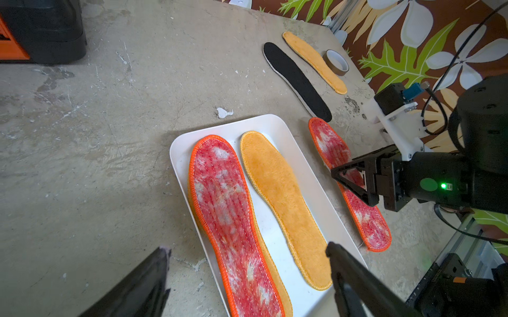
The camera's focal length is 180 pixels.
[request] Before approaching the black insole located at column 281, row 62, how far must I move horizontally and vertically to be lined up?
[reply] 2.8 inches right, 3.3 inches up.
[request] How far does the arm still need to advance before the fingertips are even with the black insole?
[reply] 16.6 inches.
